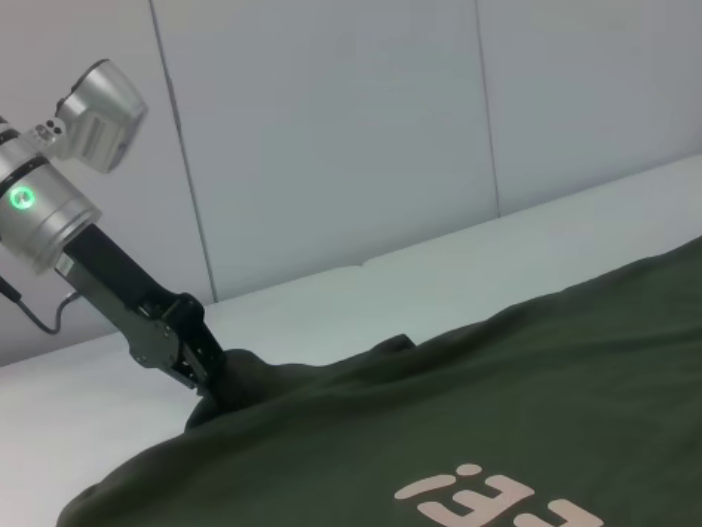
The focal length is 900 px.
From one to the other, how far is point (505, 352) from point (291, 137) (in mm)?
438

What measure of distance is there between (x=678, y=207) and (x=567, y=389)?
51.5cm

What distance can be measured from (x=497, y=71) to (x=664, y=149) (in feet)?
0.990

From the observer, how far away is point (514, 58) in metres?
1.106

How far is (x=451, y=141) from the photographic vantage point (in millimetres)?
1079

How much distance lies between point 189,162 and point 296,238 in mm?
145

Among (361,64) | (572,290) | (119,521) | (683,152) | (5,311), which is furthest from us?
(683,152)

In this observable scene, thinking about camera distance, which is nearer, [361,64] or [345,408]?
[345,408]

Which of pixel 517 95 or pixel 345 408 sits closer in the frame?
pixel 345 408

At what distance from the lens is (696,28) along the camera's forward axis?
123.8 centimetres

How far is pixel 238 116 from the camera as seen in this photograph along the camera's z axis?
0.949m

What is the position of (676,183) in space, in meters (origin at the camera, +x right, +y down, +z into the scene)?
(0.403, -0.099, 1.119)

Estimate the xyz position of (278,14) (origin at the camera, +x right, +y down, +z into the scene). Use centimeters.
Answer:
(-7.6, -26.0, 95.5)

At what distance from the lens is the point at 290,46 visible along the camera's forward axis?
0.966 metres

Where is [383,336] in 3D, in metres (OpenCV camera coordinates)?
(0.027, 0.060, 0.736)

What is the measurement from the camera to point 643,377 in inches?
21.71

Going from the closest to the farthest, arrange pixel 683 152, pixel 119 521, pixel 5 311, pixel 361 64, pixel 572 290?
pixel 119 521 → pixel 572 290 → pixel 5 311 → pixel 361 64 → pixel 683 152

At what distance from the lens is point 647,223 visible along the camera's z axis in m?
0.950

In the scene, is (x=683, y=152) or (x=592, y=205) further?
(x=683, y=152)

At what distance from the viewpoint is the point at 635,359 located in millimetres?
580

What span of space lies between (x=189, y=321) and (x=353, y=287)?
12.93 inches

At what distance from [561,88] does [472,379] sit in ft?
2.157

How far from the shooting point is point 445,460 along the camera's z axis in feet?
1.593
